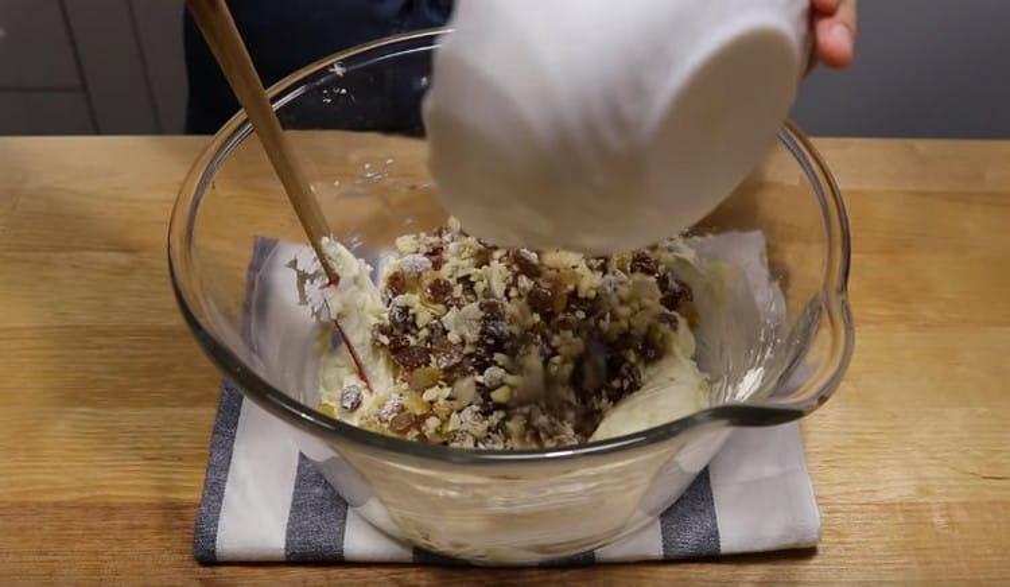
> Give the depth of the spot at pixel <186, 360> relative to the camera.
28.1 in
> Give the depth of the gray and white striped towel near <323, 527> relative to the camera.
25.4 in
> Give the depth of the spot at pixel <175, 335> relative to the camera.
28.5 in
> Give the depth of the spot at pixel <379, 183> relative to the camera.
29.2 in
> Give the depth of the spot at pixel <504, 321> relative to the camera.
26.4 in
